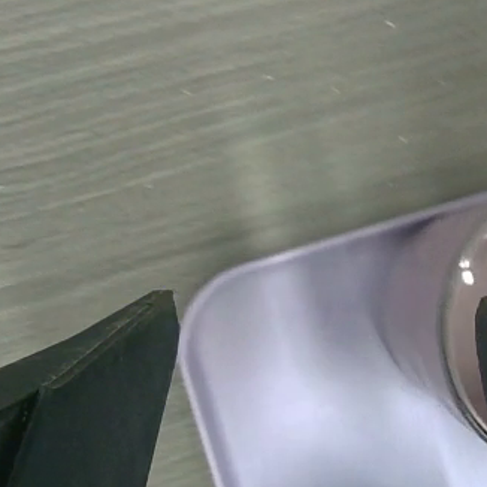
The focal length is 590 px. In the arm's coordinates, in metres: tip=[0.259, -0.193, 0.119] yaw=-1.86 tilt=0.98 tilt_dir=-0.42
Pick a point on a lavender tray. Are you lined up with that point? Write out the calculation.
Lavender tray: pixel (324, 445)
Going straight down, the gripper lands at: (283, 299)
Gap right in the image ≈ 0.019 m
Gap up in the image ≈ -0.062 m
Image right, in the arm's axes = (cos(yaw), sin(yaw)) = (cos(-1.86), sin(-1.86)) = (-0.285, -0.958)
Image up, in the arm's axes = (-sin(yaw), cos(yaw)) = (0.958, -0.285)
Move = gap right · image right + gap up · image up = 0.019 · (-0.285, -0.958) + (-0.062) · (0.958, -0.285) = (-0.065, -0.001) m
Goal = tip + move = (0.259, -0.193) + (-0.065, -0.001) = (0.194, -0.194) m
Distance to move = √((-0.065)² + (-0.001)²) = 0.065 m
Lined up (within 0.02 m)? 0.065 ≥ 0.02, so no
